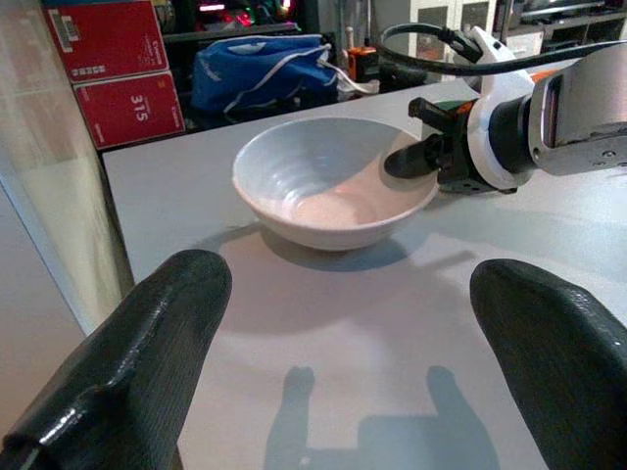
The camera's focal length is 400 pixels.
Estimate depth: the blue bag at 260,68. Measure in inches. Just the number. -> 31.2
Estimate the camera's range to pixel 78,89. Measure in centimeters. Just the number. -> 62.2
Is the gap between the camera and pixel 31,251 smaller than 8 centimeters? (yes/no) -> no
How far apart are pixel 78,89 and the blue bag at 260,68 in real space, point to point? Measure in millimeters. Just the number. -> 327
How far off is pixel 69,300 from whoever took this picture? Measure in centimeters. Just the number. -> 18.0
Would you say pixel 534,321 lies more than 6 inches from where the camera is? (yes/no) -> no
